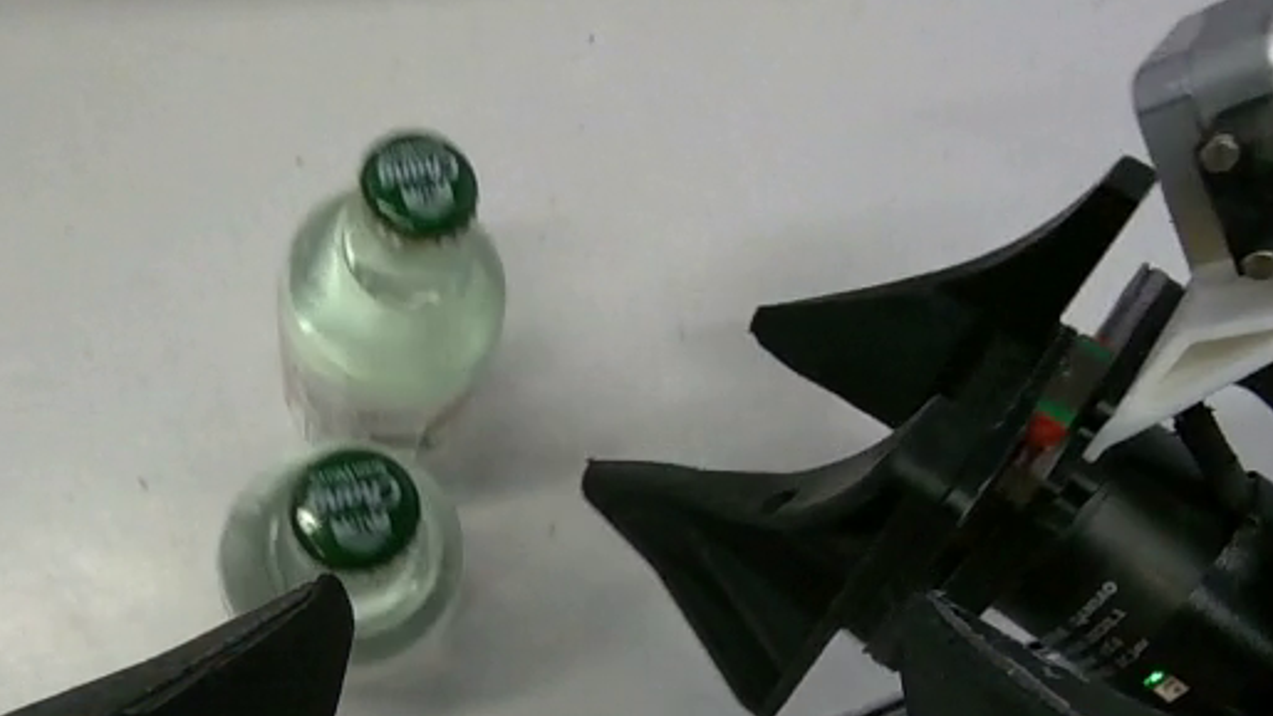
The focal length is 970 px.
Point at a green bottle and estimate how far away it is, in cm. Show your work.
Position in the image: (392, 303)
Edge pixels: (283, 291), (503, 291)
Apparent span = 503 - 283 = 220 px
Physical span ≈ 6.0 cm
Depth = focal length * physical span / apparent span = 970 * 6.0 / 220 = 26.5 cm
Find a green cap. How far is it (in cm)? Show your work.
Position in the image: (419, 182)
Edge pixels: (360, 184), (476, 184)
Apparent span = 476 - 360 = 116 px
Physical span ≈ 2.6 cm
Depth = focal length * physical span / apparent span = 970 * 2.6 / 116 = 21.7 cm
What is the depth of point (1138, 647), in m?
0.206
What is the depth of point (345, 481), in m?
0.207
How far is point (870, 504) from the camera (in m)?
0.181
